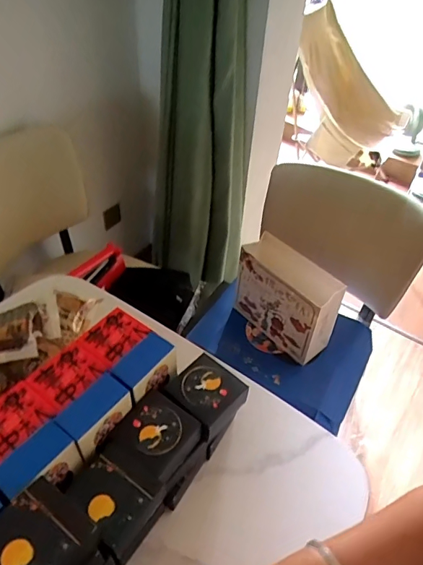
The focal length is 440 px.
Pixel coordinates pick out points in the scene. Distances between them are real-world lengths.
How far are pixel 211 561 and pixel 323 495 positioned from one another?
0.628ft

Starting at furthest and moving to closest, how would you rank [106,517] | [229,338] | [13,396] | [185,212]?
1. [185,212]
2. [229,338]
3. [13,396]
4. [106,517]

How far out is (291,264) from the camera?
3.350 feet

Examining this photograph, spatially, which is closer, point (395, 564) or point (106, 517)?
point (395, 564)

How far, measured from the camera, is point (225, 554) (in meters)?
0.587

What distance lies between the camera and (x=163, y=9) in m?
1.234

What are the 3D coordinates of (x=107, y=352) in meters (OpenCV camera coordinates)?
(-0.146, 0.100, 0.621)

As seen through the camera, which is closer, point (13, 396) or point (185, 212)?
point (13, 396)

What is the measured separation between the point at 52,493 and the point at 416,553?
352 mm

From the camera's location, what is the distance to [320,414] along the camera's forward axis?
1.023 meters

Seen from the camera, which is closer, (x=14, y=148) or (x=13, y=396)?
(x=13, y=396)

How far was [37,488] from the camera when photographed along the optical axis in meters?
0.460

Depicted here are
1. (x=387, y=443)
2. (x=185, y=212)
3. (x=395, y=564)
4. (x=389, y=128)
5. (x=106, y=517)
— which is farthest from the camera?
(x=389, y=128)

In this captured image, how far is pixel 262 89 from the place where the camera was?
2.551 m

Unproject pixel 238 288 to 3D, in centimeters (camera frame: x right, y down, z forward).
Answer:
(7.3, 1.7, 118.4)

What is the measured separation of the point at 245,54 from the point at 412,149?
4.700 feet

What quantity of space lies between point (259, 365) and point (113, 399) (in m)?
0.598

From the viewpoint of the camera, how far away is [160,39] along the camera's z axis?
4.315 ft

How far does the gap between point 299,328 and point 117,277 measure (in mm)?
589

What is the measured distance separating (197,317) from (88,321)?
16.78 inches

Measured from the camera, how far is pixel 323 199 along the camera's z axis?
1.213 m

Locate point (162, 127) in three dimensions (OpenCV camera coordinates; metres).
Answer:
(-0.167, -0.524, 1.487)

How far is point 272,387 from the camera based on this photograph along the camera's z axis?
3.459ft
